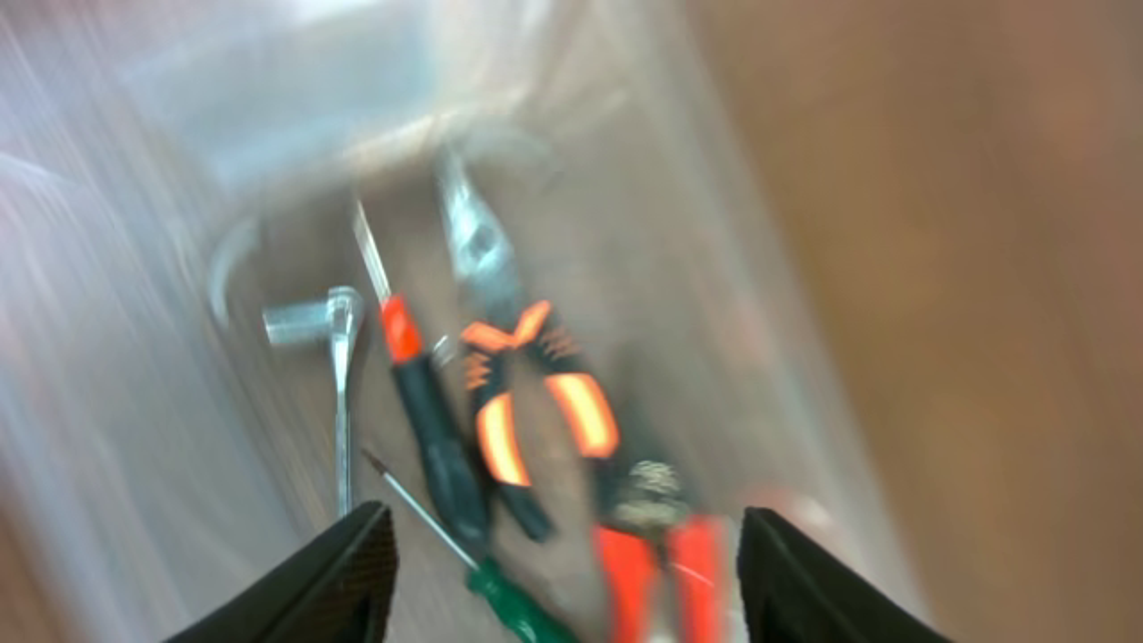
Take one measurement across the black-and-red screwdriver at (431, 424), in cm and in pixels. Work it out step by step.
Physical size ≈ 14.5 cm
Edges: (354, 218), (480, 554)
Apparent size = √((480 - 354)² + (554 - 218)²) = 359 px
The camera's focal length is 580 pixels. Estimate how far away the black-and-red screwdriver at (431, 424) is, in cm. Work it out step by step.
Distance = focal length · physical size / apparent size = 580 · 14.5 / 359 = 23.4 cm
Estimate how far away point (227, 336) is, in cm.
22.0
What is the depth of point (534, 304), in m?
0.243
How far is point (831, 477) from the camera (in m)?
0.269
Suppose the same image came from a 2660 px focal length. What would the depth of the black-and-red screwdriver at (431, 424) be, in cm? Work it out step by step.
Distance = focal length · physical size / apparent size = 2660 · 14.5 / 359 = 107.4 cm
